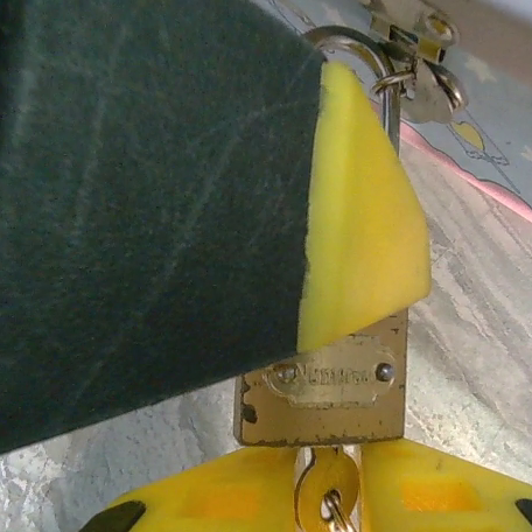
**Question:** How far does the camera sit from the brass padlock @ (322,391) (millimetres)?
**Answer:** 74

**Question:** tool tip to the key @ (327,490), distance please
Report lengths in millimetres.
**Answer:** 17

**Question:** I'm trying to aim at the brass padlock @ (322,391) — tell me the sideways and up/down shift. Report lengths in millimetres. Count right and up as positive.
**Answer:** [-2, 24]

